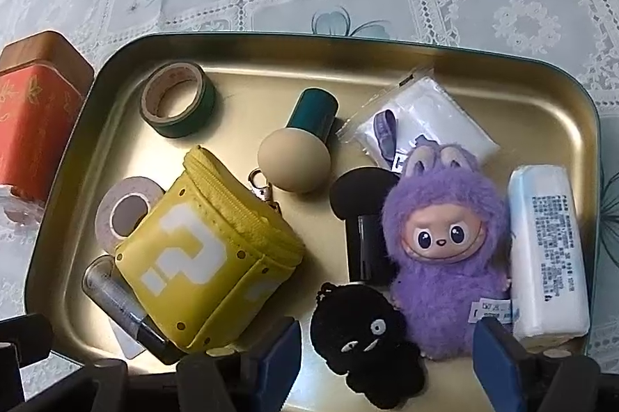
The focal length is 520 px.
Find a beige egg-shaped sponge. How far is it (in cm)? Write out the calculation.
Position in the image: (294, 161)
Edge pixels: (257, 160), (330, 160)
Apparent size = 330 - 257 = 73 px
True size ≈ 3.7 cm
Distance = focal length · true size / apparent size = 520 · 3.7 / 73 = 26.4 cm
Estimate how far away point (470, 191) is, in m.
0.22
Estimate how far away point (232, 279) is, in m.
0.21
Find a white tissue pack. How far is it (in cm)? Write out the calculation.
Position in the image: (546, 255)
Edge pixels: (510, 258), (582, 255)
Apparent size = √((582 - 510)² + (258 - 255)²) = 72 px
True size ≈ 3.0 cm
Distance = focal length · true size / apparent size = 520 · 3.0 / 72 = 21.7 cm
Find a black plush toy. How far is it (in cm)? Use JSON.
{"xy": [360, 339], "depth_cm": 21.9}
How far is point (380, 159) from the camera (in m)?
0.26
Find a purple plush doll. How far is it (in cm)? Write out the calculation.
Position in the image: (445, 217)
Edge pixels: (439, 145), (456, 354)
Apparent size = √((456 - 439)² + (354 - 145)²) = 210 px
True size ≈ 9.6 cm
Distance = focal length · true size / apparent size = 520 · 9.6 / 210 = 23.8 cm
